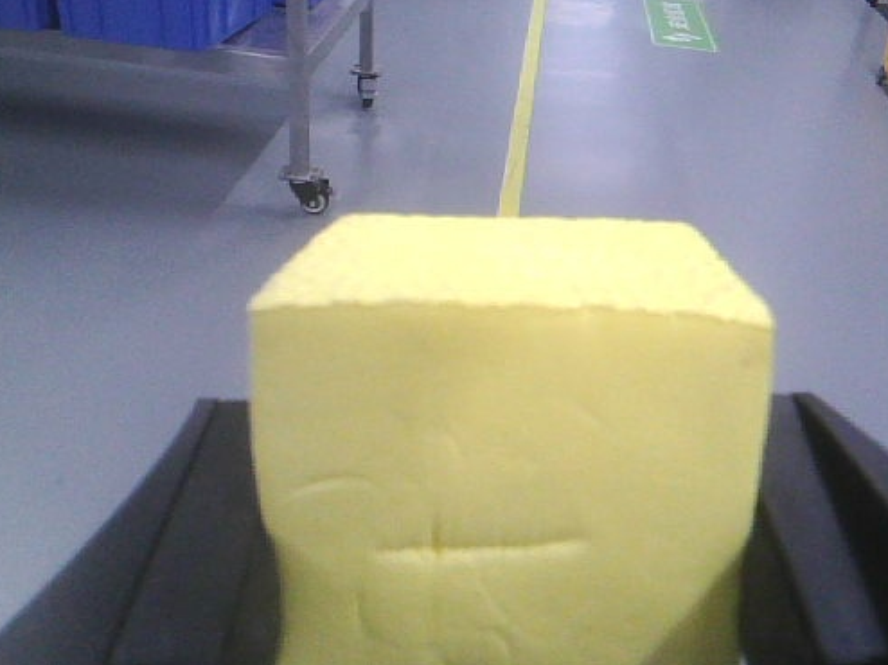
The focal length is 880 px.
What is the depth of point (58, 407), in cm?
148.4
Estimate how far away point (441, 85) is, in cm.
288.3
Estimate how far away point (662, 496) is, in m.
0.087
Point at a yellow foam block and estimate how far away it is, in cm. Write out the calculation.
Location: (509, 443)
Opposite edges: (252, 444), (764, 444)
Size in the image = 764 − 252 = 512 px
Real size ≈ 5.0 cm
Distance = focal length × real size / size in the image = 880 × 5.0 / 512 = 8.6 cm
